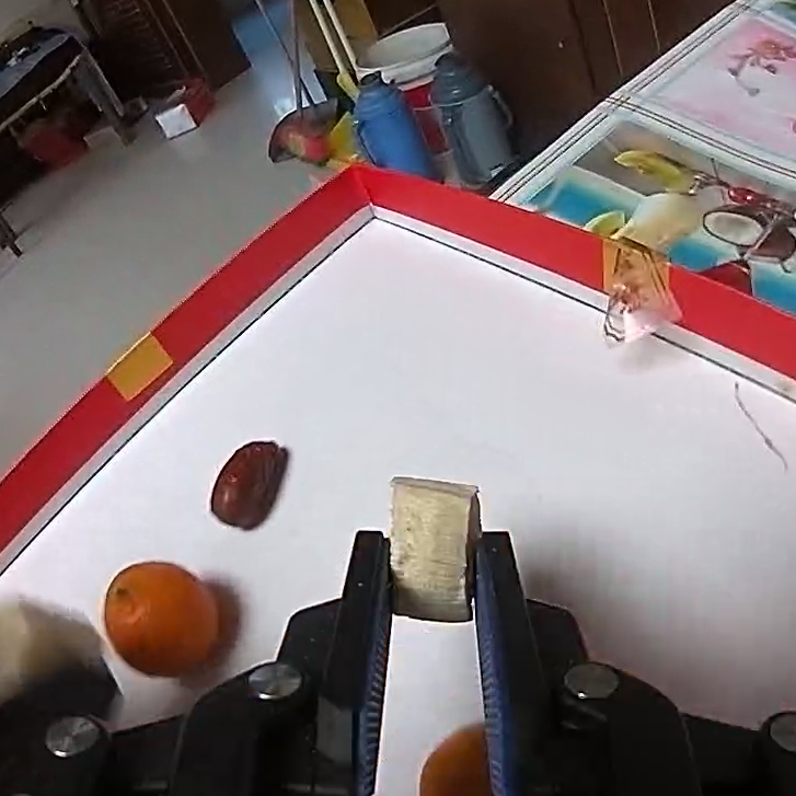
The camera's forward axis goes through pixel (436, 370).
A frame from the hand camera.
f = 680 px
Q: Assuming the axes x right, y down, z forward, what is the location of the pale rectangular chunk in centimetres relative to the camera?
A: (0.1, 2.9, 11.5)
